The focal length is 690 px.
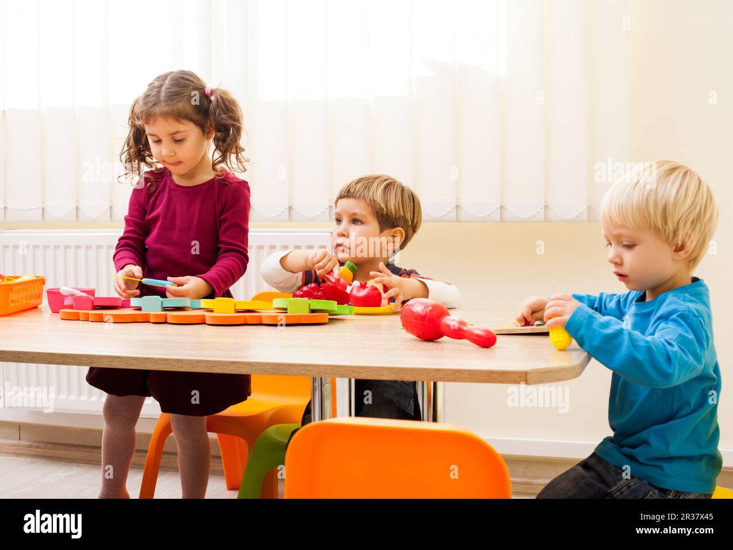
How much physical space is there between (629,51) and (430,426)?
5.58 ft

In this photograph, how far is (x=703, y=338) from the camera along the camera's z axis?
95 cm

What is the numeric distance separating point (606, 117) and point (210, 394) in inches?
52.5

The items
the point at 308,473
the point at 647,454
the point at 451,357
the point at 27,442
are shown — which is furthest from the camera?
the point at 27,442

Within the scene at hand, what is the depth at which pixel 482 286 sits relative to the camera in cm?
215

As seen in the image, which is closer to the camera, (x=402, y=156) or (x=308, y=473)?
(x=308, y=473)

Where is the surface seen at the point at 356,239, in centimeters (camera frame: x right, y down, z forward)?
(-3, -9, 168)

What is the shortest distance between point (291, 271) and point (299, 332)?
1.68 ft

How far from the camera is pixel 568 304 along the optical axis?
95cm

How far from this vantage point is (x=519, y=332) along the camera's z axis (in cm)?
108

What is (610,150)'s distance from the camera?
1950mm

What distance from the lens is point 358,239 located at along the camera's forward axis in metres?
1.68

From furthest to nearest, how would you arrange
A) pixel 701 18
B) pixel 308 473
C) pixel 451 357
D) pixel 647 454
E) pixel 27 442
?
pixel 27 442
pixel 701 18
pixel 647 454
pixel 451 357
pixel 308 473

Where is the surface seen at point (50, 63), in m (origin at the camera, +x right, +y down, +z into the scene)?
(-1.06, -0.71, 2.30)

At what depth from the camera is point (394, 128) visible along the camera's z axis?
2062 mm

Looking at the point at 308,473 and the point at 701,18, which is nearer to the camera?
the point at 308,473

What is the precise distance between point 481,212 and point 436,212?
0.13 metres

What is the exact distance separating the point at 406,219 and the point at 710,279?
944 millimetres

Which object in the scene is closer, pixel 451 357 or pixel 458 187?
pixel 451 357

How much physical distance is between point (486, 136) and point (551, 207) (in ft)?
0.92

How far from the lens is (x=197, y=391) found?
141 centimetres

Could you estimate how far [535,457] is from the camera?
6.99 ft

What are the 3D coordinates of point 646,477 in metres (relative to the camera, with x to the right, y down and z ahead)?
(0.42, 0.30, 1.02)
